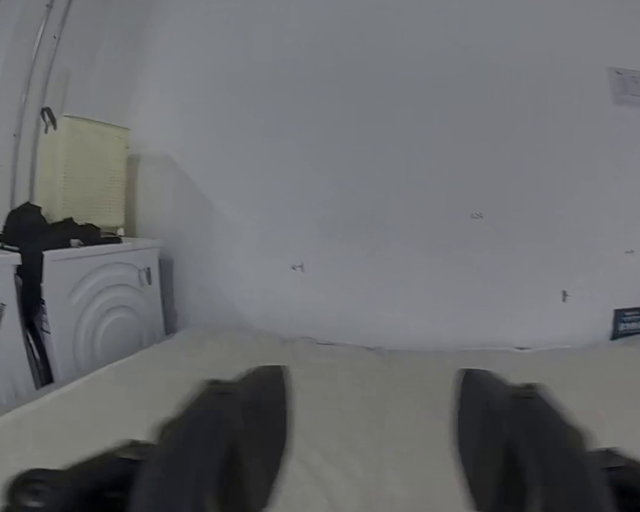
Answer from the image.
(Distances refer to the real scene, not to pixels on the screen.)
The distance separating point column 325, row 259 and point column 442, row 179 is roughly 503 mm.
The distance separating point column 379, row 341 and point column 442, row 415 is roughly 521 mm.
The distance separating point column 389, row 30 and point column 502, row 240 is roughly 884 mm.
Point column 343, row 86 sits 1144 mm from the camera.
